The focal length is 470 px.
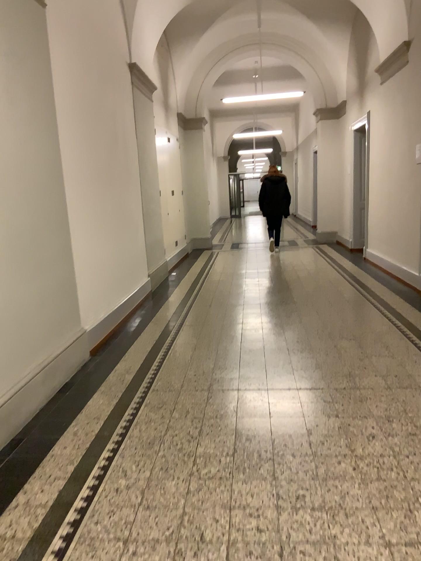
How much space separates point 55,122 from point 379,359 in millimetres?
3118

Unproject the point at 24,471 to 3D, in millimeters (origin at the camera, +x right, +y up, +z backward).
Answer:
(-921, -978, -2318)

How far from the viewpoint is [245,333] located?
438 centimetres

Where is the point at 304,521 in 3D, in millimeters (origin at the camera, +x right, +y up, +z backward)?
(385, -1000, -1887)

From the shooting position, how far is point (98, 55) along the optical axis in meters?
4.41

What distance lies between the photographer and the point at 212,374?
3441 millimetres

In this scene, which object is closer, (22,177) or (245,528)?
(245,528)

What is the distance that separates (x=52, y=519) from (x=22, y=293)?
1.44 m

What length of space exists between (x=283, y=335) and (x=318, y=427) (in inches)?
67.0

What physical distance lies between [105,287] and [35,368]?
1700mm

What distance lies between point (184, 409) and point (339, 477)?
1.07 m

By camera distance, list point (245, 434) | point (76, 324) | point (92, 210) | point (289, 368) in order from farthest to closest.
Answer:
1. point (92, 210)
2. point (76, 324)
3. point (289, 368)
4. point (245, 434)

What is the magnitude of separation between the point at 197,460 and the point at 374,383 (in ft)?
4.80

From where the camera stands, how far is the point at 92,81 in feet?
14.2

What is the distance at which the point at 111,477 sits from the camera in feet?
7.37

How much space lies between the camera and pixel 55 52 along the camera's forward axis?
381 centimetres

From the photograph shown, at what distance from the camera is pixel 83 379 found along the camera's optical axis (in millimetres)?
3461

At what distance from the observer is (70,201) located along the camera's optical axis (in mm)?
3844

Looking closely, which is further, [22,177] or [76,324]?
[76,324]

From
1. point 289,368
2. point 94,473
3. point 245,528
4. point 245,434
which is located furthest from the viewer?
point 289,368

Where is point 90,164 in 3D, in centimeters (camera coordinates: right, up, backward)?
(-110, 101, -429)

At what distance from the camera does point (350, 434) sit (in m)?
2.56
